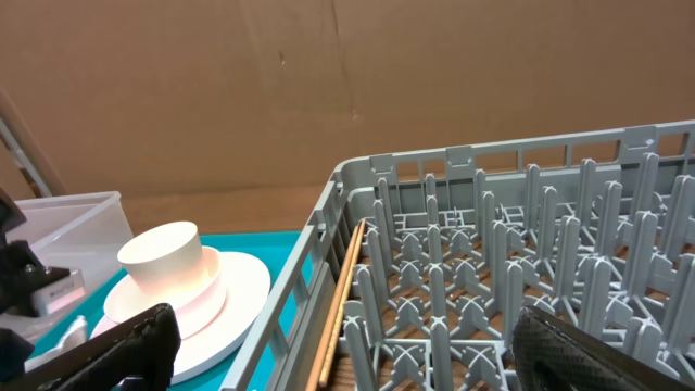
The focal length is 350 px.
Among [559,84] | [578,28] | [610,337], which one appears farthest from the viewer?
[559,84]

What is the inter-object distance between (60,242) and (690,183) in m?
0.648

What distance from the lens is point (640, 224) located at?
0.263 meters

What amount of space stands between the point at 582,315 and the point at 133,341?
281 millimetres

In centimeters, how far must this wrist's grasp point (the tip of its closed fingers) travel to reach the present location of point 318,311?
22.1

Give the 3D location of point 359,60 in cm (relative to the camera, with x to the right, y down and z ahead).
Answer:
(2.5, -21.3, 56.2)

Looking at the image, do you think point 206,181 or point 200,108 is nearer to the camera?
point 200,108

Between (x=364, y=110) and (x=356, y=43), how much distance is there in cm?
10.5

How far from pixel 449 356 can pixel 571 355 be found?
0.523 ft

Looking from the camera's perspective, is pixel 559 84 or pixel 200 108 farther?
pixel 200 108

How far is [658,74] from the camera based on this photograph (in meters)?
0.476

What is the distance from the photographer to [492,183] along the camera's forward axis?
1.403 ft

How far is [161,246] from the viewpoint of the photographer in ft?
1.162

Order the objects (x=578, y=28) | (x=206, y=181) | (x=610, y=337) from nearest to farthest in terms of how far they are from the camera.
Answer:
(x=610, y=337), (x=578, y=28), (x=206, y=181)

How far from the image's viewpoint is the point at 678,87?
477 mm

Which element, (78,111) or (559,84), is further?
(78,111)

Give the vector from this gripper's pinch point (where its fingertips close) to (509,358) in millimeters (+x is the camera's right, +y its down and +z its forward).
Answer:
(124, 89, 167)

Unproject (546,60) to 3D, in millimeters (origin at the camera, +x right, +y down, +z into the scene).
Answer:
(290, -192, 501)

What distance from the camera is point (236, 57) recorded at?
0.608m

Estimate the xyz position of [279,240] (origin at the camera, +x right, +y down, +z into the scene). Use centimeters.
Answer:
(-9.0, 6.5, 49.0)

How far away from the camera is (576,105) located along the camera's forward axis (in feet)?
1.696

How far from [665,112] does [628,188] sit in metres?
0.197

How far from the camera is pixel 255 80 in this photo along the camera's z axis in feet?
2.032

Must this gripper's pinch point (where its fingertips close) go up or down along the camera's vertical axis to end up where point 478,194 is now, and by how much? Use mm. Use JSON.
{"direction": "up", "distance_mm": 33}

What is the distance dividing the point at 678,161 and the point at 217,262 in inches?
20.39

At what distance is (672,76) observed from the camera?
1.554 ft

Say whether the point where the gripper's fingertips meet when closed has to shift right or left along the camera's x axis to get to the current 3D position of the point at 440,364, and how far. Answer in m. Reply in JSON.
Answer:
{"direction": "right", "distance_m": 0.060}
